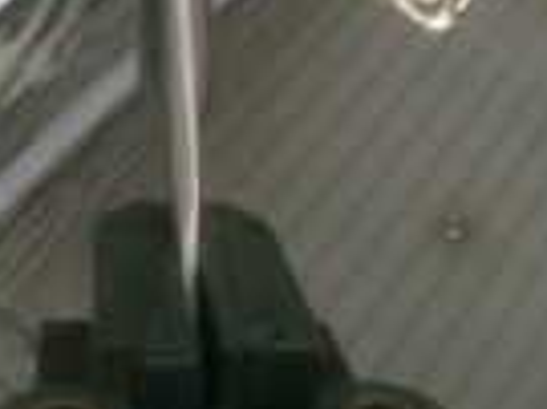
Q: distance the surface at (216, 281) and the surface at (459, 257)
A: About 8 in apart.
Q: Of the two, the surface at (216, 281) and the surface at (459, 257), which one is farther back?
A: Farther: the surface at (459, 257)
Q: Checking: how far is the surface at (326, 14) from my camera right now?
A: Close to 11 in.
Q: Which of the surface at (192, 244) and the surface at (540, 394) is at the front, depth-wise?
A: The surface at (192, 244), by the look of it.
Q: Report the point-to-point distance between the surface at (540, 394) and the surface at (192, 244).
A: Close to 7 in.
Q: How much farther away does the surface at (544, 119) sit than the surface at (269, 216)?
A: Just about 2 in.
